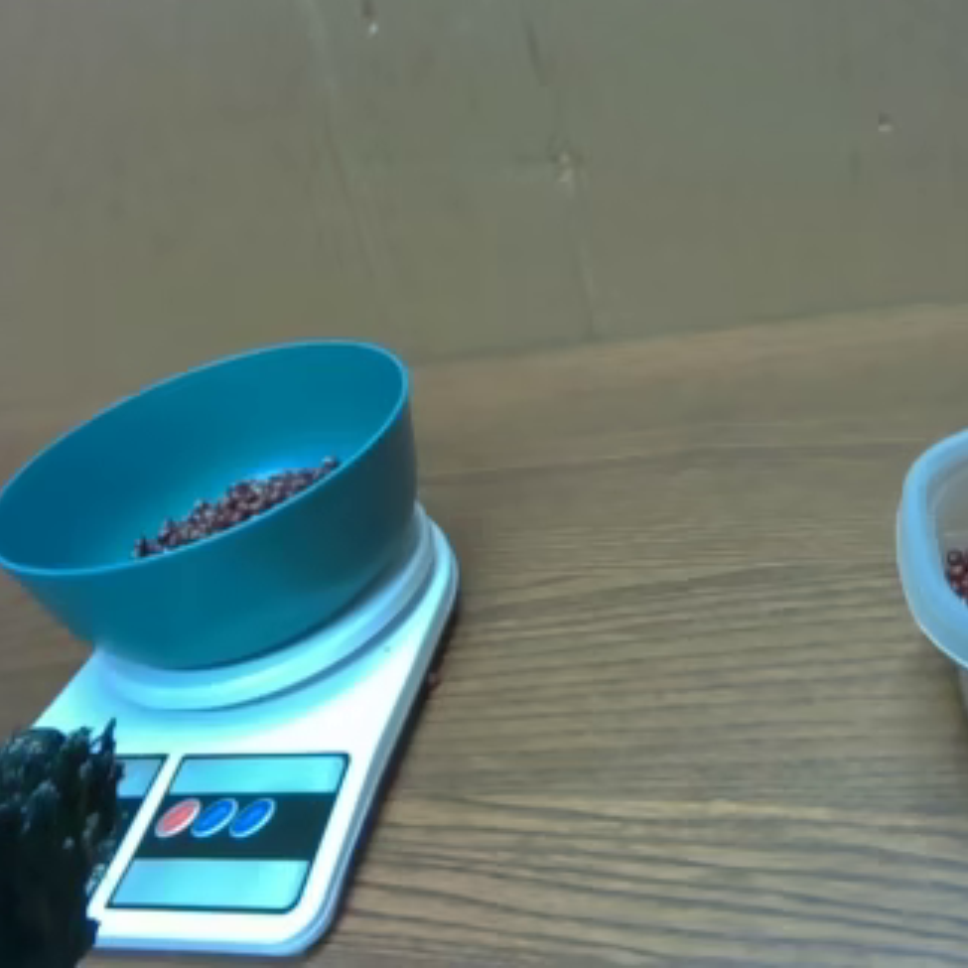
At what distance from the camera does the scale appear in centimetres?
34.1
In this image, is the bowl near column 207, row 606 narrower than 8 centimeters? Answer yes or no.
no
Could you work out the distance between the bowl near column 207, row 606 and the scale near column 257, row 743 in centimetres?
5.5
Please report the distance between the lens and the bowl near column 207, row 606. Report lengths in centimetres.
32.5
